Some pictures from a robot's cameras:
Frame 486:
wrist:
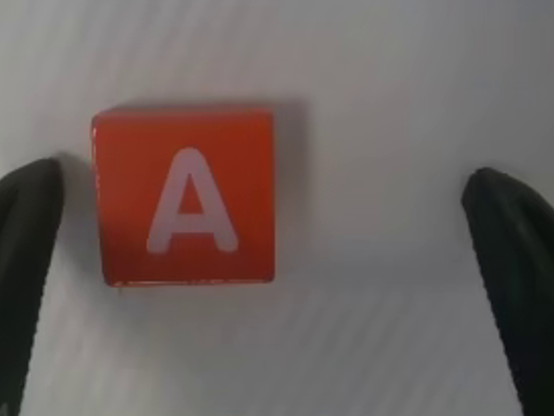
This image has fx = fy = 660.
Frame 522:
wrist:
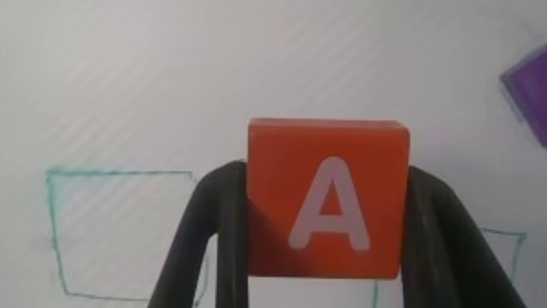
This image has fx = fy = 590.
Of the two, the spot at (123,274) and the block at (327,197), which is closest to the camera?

block at (327,197)

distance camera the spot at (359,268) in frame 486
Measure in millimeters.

131

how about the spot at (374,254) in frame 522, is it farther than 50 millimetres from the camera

Yep.

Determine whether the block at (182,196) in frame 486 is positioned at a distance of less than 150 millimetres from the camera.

Yep.

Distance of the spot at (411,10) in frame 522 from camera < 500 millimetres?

Yep.

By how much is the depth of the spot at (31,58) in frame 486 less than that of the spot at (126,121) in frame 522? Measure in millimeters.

100

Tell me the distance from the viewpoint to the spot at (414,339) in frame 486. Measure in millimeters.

136

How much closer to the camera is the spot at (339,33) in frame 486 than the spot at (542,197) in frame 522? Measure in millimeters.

86

